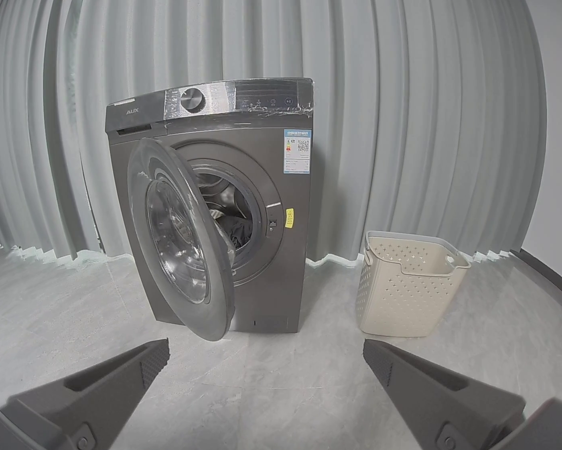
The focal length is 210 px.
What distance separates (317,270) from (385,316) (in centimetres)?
54.3

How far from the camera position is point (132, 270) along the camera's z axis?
3.586ft

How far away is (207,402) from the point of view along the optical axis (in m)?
0.472

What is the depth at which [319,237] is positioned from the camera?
1230mm

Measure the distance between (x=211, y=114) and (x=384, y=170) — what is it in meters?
0.997

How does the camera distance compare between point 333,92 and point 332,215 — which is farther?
point 332,215

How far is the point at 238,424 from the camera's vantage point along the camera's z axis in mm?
420

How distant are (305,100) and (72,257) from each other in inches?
65.30

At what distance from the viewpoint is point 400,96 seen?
0.928 m

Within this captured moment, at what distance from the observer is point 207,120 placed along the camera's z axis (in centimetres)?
46.8

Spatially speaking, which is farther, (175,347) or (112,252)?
(112,252)

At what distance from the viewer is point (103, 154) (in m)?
0.975

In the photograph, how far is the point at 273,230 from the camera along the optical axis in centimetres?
58.7

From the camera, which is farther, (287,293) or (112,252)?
(112,252)

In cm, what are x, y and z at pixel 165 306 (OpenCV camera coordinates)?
(-44.6, 31.7, 69.9)

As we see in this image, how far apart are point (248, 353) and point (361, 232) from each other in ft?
3.070

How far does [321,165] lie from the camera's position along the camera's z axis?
1077 millimetres

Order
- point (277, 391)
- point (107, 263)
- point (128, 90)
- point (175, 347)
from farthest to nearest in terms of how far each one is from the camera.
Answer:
point (107, 263) → point (128, 90) → point (175, 347) → point (277, 391)

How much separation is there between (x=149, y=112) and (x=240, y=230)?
0.464 metres

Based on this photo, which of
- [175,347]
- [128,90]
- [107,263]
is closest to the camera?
[175,347]

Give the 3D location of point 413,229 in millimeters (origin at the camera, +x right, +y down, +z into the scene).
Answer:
(866, 22, 1243)

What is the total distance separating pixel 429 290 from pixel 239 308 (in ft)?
2.228

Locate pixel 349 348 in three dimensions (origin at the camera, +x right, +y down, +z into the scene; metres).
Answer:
(0.266, 0.456, 0.688)
